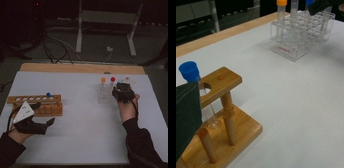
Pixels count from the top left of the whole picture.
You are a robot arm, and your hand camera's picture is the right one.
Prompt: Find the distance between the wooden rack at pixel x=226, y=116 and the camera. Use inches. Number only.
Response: 6.7

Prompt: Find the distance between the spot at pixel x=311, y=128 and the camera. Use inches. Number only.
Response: 9.5

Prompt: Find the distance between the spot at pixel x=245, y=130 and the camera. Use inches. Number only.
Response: 8.8

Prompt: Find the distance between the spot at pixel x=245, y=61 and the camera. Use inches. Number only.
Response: 14.9

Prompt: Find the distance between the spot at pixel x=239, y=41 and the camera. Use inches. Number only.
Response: 18.0

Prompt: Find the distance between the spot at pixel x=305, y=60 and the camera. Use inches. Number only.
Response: 14.9

